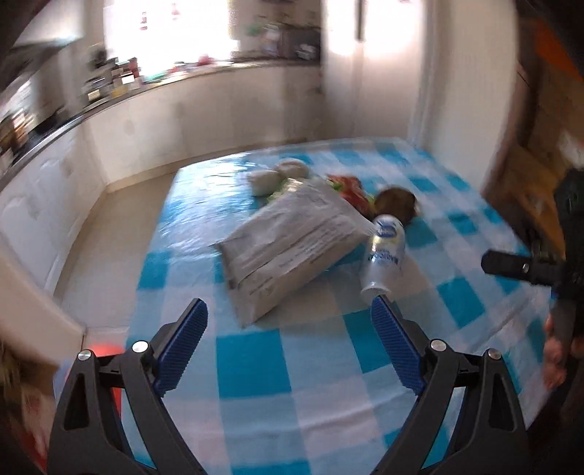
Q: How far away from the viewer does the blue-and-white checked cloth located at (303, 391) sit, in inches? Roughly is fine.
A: Maybe 5 in.
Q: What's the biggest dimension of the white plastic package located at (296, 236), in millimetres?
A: Approximately 142 mm.
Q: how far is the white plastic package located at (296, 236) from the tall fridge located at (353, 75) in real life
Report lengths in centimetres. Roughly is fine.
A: Somewhere around 105 cm.
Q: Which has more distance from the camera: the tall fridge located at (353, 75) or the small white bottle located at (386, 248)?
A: The tall fridge, by depth.
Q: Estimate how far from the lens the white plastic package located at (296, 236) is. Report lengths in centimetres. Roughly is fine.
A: Approximately 20 cm.
